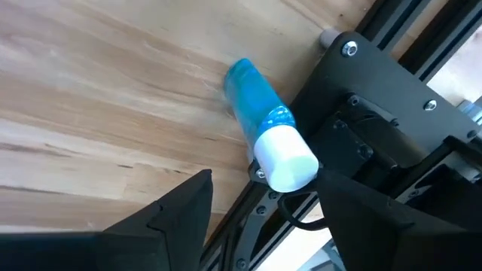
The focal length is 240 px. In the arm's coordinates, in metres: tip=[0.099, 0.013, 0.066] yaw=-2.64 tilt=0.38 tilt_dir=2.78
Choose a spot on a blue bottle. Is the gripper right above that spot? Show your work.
Blue bottle: at (268, 143)
Where the gripper would land: (268, 175)
Error right in the picture: about 0.001 m
Error up in the picture: about 0.013 m
Picture right, in the arm's axes = (cos(yaw), sin(yaw)) = (cos(-2.64), sin(-2.64)) = (-0.877, -0.481)
Picture up, in the arm's axes = (-sin(yaw), cos(yaw)) = (0.481, -0.877)
Move = error right * picture right + error up * picture up = 0.001 * (-0.877, -0.481) + 0.013 * (0.481, -0.877) = (0.005, -0.012) m
Goal = tip + move = (0.099, 0.013) + (0.005, -0.012) = (0.104, 0.001) m
Length of the move = sqrt(0.005^2 + (-0.012)^2) = 0.013 m
Lined up (within 0.02 m)? 0.013 < 0.02, so yes
